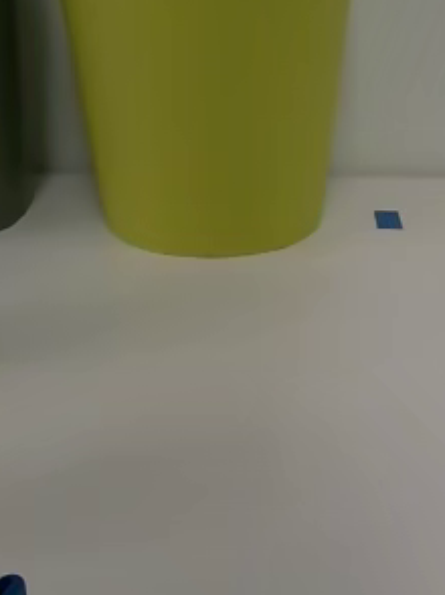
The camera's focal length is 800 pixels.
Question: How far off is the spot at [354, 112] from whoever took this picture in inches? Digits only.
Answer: 26.6

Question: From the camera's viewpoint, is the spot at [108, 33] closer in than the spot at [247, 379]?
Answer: No

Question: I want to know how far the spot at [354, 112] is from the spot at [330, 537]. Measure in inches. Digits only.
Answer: 18.0

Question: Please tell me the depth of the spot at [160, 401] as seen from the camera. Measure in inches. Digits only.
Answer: 15.2

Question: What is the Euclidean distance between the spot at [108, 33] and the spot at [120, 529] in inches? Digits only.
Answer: 11.8

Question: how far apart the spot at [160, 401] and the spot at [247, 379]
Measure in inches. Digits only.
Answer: 1.8

